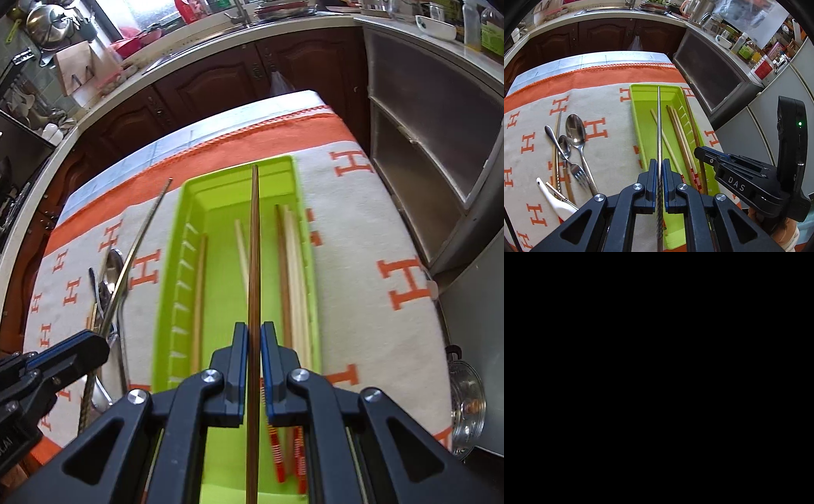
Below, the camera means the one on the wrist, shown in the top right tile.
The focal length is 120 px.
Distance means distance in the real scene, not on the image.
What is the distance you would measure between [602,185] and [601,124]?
0.376ft

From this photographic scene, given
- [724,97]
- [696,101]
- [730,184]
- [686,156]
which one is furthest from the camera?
[724,97]

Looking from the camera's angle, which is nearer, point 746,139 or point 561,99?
point 561,99

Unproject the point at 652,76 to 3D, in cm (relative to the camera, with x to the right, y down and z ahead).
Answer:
(-1.8, -14.3, 33.8)

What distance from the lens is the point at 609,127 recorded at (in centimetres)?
22.3

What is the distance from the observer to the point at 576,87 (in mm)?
243

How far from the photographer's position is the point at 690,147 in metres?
0.24

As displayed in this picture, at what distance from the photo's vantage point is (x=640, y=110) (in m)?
0.26

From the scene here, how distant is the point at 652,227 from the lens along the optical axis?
15.3cm

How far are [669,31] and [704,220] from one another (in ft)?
3.21

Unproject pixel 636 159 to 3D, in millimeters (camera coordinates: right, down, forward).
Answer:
(-40, 60, 208)

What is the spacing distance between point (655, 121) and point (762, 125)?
50.9 centimetres

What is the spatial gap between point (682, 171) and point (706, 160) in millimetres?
81

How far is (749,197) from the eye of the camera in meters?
0.06

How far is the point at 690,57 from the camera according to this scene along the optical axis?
29.03 inches

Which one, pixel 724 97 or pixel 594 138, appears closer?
pixel 594 138

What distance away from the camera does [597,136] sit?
20.6cm

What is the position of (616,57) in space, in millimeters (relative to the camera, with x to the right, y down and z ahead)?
(-143, -236, 353)

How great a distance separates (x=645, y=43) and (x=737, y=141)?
0.86m

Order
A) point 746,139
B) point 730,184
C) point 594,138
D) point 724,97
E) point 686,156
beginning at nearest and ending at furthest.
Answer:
point 730,184 → point 594,138 → point 686,156 → point 746,139 → point 724,97

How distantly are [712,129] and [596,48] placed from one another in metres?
0.82

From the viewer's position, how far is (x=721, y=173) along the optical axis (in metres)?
0.10

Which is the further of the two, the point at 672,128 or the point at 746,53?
the point at 746,53
